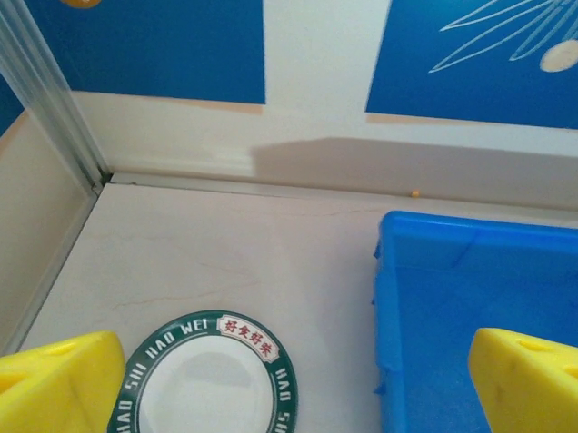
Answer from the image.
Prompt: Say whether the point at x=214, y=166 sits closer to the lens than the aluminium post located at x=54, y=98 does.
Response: No

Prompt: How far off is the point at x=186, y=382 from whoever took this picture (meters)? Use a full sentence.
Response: The camera's distance to the point at x=186, y=382 comes out to 0.369 metres.

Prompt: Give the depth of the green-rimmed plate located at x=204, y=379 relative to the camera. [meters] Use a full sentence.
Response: The green-rimmed plate located at x=204, y=379 lies at roughly 0.371 metres from the camera.

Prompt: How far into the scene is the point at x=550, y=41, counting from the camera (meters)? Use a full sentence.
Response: Looking through the camera, the point at x=550, y=41 is about 0.357 metres away.

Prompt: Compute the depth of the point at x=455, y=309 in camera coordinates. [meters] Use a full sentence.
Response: In camera coordinates, the point at x=455, y=309 has a depth of 0.416 metres.

